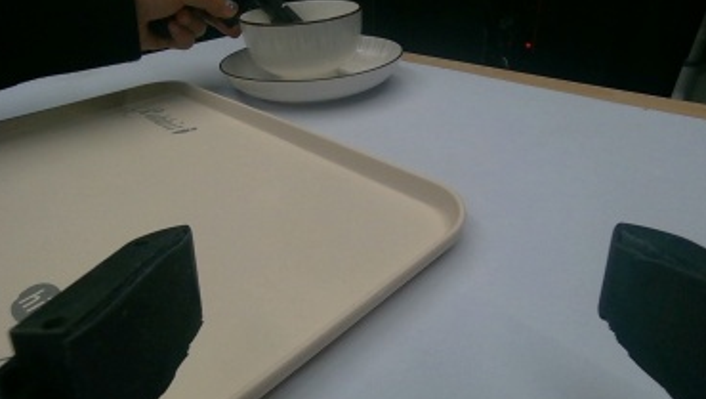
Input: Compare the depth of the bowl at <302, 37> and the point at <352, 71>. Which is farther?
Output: point at <352, 71>
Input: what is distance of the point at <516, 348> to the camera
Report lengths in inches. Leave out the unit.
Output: 5.9
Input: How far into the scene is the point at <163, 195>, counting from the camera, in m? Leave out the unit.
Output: 0.256
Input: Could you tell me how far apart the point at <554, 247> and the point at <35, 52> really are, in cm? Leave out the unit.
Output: 39.8
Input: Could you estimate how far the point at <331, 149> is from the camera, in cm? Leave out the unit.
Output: 27.8
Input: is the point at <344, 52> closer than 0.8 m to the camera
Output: yes
